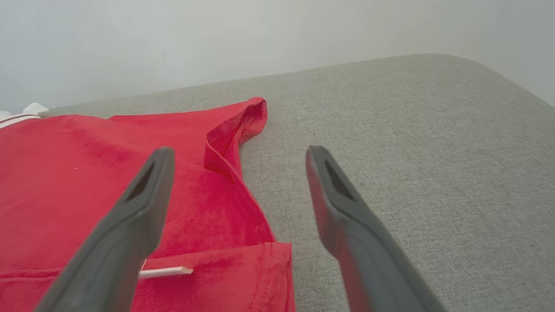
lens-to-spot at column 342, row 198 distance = 88 millimetres
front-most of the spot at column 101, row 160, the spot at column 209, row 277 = the spot at column 209, row 277
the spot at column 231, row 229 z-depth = 216 millimetres
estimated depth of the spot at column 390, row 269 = 70 millimetres
